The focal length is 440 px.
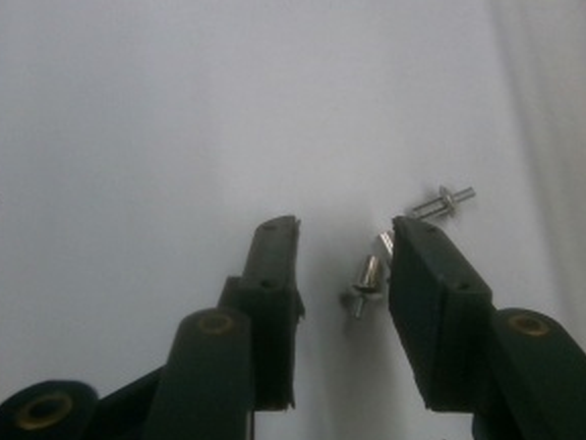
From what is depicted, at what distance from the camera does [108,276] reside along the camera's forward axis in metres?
0.119

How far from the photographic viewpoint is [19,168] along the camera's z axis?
12.4 cm

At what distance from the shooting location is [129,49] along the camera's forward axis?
0.429 ft

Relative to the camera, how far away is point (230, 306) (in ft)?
0.246

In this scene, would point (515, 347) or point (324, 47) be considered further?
point (324, 47)

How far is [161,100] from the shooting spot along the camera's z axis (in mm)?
128

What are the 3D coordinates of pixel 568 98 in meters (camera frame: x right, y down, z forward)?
(0.083, -0.037, 0.131)

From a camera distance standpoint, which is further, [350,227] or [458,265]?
[350,227]

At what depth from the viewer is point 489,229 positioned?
0.404 ft

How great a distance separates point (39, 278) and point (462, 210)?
11.7 cm

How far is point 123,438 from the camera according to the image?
0.190 ft

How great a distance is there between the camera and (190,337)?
6.6cm

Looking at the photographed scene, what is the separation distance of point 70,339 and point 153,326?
22 mm

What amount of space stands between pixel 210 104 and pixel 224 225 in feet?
0.116

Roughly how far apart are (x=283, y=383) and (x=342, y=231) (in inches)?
2.21

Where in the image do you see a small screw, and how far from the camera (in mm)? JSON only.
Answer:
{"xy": [367, 282], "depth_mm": 119}

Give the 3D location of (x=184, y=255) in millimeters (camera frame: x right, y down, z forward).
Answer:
(-29, 10, 120)

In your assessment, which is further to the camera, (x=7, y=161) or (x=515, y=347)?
(x=7, y=161)
